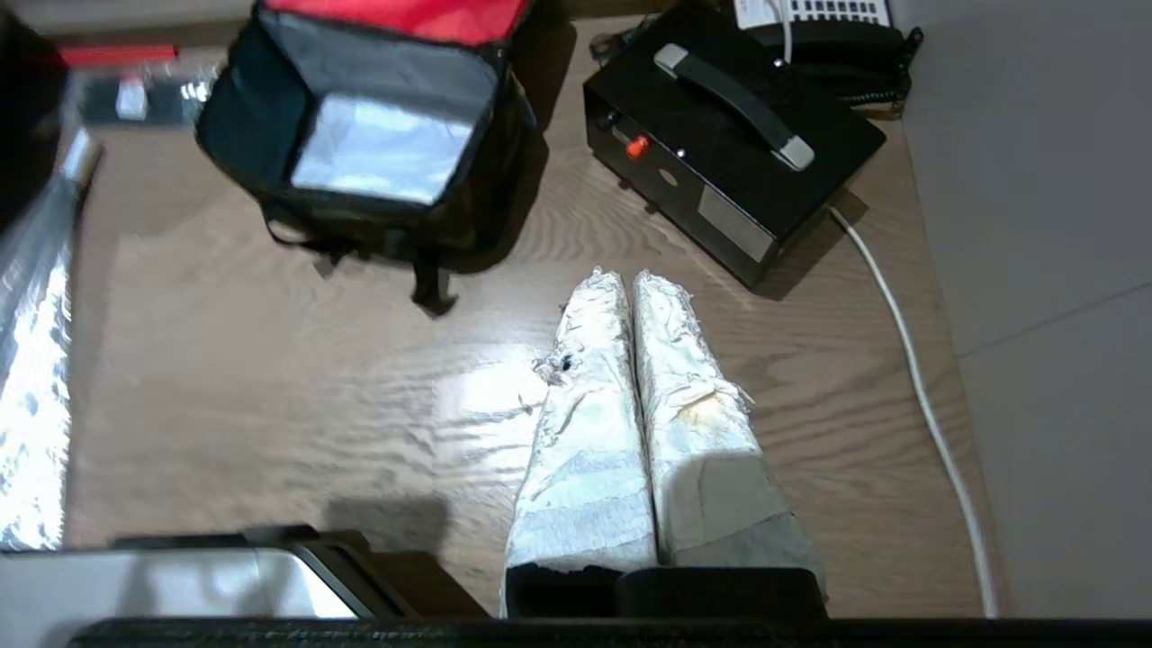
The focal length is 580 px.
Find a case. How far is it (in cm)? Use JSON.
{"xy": [684, 134], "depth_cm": 60.8}
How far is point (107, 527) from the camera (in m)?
0.673
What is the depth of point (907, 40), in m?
0.704
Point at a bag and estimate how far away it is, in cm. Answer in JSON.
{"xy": [361, 220], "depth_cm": 61.9}
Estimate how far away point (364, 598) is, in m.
0.405
